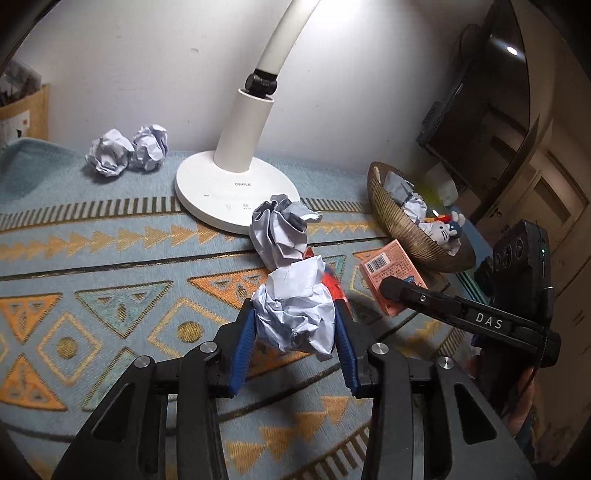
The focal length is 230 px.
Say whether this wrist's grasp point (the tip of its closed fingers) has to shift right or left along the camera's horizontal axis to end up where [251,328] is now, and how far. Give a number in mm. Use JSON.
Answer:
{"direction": "left", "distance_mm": 19}

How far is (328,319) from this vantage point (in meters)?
0.10

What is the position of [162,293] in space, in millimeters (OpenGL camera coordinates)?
(-99, -36, -150)

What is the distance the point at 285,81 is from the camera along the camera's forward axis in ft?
0.87

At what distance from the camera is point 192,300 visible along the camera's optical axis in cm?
15.9

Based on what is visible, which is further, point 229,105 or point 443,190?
point 443,190

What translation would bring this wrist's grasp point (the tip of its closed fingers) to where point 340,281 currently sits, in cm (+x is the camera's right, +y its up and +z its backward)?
(5.2, -0.3, -11.1)

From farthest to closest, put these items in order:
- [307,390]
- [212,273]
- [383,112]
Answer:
[383,112] → [212,273] → [307,390]

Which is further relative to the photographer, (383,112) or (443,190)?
(443,190)

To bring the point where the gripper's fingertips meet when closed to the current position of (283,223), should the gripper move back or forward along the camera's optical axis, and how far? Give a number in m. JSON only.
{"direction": "forward", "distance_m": 0.055}

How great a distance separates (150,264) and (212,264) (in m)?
0.06

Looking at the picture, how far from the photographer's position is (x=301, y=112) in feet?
1.04

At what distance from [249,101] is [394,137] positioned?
1.254 feet

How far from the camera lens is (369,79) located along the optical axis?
30.7 cm

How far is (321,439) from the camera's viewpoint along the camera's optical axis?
119 mm

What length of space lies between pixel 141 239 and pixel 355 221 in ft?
0.97

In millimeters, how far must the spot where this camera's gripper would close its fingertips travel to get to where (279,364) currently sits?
59

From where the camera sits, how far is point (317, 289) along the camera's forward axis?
11.3 cm

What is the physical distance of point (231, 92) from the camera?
0.25m

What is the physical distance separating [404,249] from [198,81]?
14.57 inches

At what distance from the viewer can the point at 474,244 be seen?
0.52 m

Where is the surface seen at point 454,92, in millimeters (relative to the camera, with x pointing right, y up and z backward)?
(298, 283, -262)

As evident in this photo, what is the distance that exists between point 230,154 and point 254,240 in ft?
0.41

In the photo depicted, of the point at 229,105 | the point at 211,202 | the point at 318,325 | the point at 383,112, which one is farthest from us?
the point at 383,112

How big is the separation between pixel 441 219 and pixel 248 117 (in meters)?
0.36

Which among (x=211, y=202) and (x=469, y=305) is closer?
(x=469, y=305)

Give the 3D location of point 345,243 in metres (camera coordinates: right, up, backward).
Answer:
(0.070, 0.003, -0.295)
